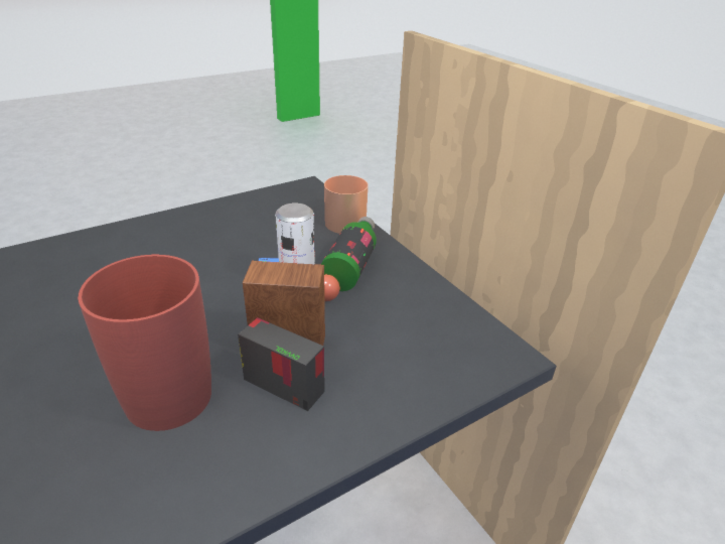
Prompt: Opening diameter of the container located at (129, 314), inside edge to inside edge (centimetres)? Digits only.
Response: 11

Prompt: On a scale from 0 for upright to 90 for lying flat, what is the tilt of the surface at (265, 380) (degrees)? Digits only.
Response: 0

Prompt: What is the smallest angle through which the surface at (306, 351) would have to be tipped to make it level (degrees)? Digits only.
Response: 0

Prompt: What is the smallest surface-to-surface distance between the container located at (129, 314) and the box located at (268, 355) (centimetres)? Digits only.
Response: 3

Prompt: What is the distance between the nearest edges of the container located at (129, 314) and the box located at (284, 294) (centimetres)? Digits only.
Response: 5

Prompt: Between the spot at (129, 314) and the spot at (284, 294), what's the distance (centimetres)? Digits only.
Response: 18

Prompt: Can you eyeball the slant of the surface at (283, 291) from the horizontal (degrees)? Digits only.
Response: 90

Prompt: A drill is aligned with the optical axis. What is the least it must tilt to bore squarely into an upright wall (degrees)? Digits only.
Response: 35

